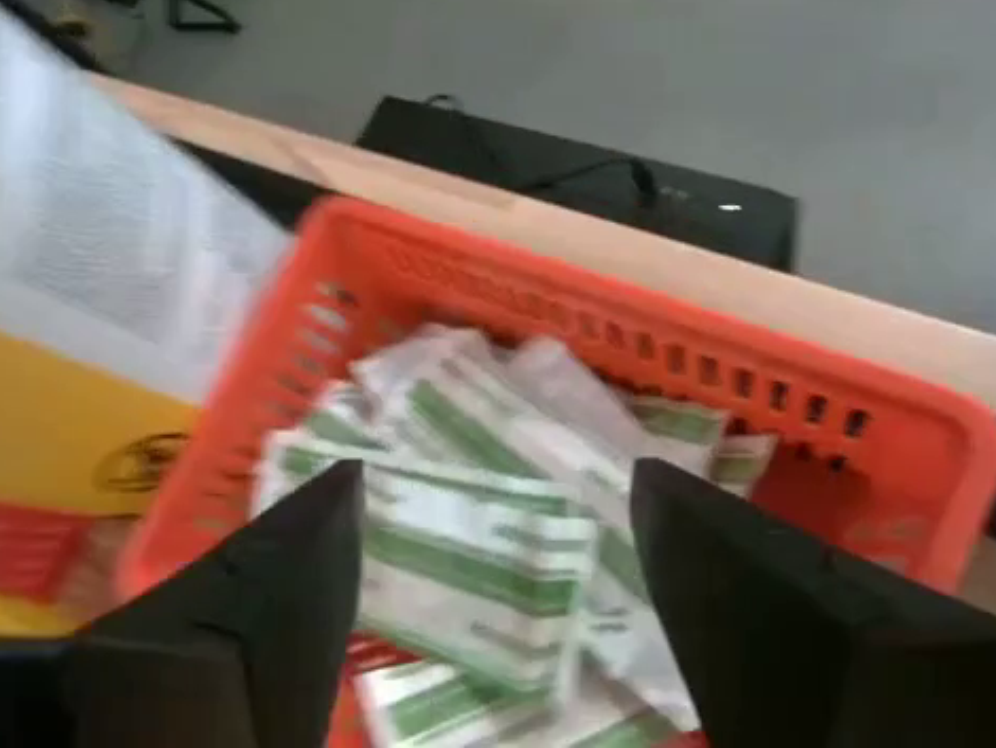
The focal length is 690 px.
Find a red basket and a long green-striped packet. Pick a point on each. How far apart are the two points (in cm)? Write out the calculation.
Red basket: at (884, 475), depth ~ 13.4 cm
Long green-striped packet: at (479, 549), depth ~ 14.3 cm
Difference across the image ~ 8.1 cm
Depth difference = 14.3 - 13.4 = 0.9 cm
Distance = sqrt(difference across the image**2 + depth difference**2) = sqrt(8.1**2 + 0.9**2) = 8.1 cm
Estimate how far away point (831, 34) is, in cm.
108.5
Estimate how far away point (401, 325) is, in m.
0.205
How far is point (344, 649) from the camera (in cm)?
9.1
